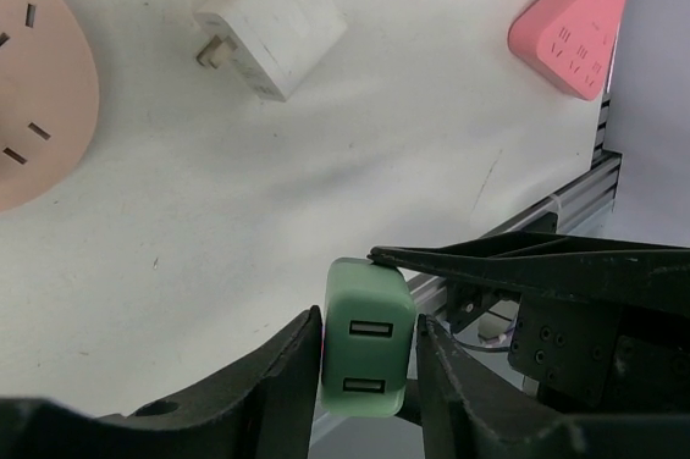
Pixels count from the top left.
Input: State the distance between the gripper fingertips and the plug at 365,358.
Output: It's 1.3 cm.
